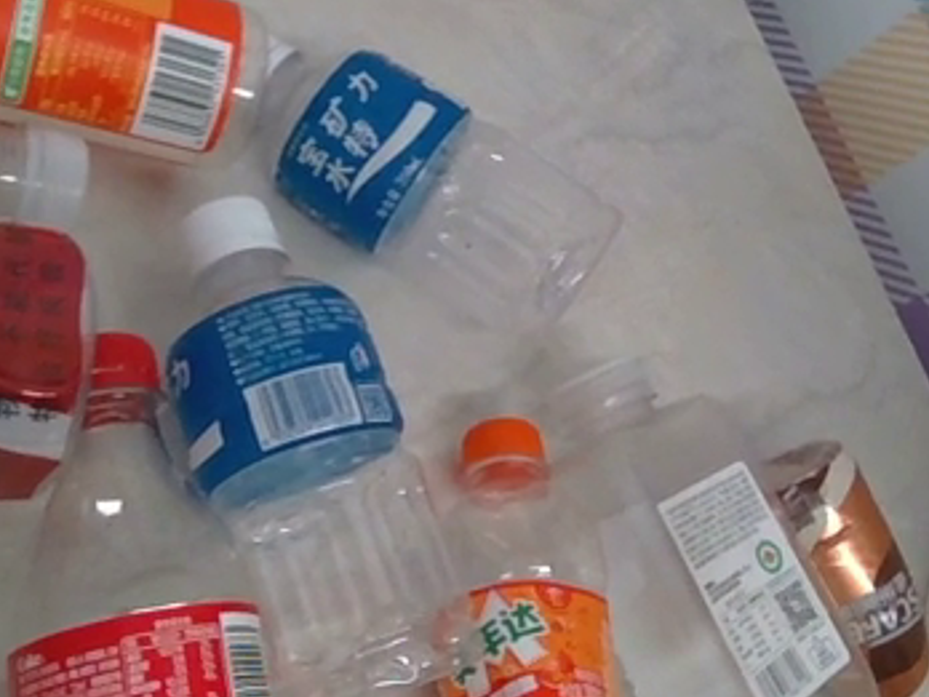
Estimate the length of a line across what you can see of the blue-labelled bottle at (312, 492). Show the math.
Physical size ≈ 15.5 cm
Endpoints: (207, 203), (383, 684)
Size in the image = √((383 - 207)² + (684 - 203)²) = 512 px
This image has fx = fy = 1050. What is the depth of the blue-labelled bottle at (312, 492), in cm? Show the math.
Distance = focal length × physical size / size in the image = 1050 × 15.5 / 512 = 31.8 cm
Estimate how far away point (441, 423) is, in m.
0.399
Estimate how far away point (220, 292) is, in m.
0.317
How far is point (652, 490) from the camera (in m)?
0.371
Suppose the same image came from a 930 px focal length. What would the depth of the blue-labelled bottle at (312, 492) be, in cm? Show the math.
Distance = focal length × physical size / size in the image = 930 × 15.5 / 512 = 28.2 cm
